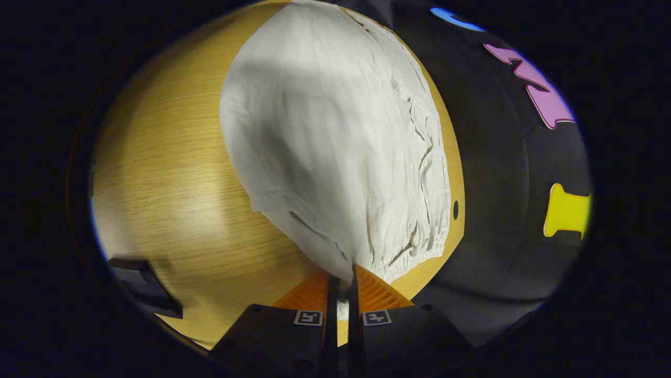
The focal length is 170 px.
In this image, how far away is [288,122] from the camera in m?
0.113

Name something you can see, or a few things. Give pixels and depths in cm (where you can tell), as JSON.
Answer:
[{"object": "trousers", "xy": [335, 142], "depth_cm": 13.5}, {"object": "tabletop", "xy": [168, 199]}]

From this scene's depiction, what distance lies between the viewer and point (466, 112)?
39.9 cm

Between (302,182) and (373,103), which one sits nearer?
(302,182)

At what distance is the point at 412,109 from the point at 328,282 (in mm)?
304

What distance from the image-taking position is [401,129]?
20.0 centimetres

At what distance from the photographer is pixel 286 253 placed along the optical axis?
0.116 m

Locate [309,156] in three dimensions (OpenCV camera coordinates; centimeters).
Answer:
(-2.0, -3.1, 12.3)

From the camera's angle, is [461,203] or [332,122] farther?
[461,203]

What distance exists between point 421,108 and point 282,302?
382 millimetres

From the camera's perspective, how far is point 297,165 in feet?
0.390

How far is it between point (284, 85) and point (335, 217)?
136mm

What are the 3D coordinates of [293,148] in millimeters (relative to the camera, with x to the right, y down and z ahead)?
(-31, -37, 117)

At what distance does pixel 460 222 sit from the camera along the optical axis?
16.39 inches

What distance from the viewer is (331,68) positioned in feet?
0.450

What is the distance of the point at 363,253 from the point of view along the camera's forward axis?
14.8 centimetres
